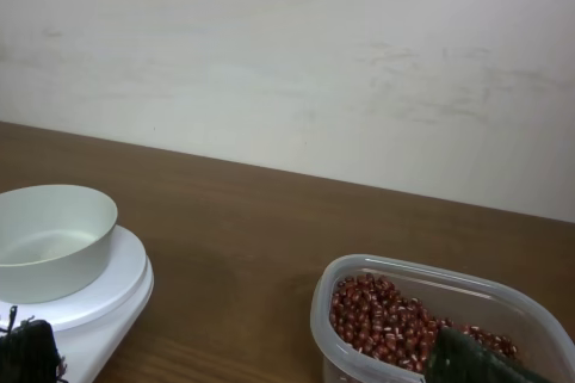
Camera view: the white bowl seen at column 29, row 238 left or right of the gripper?
left
left or right of the jaws: the white scale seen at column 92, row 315
left
How far should the end effector advance along its axis to be level with the white bowl, in centimetres?
23.1
if the hand moves 30 cm straight ahead, does it still fall short of the white scale
No.
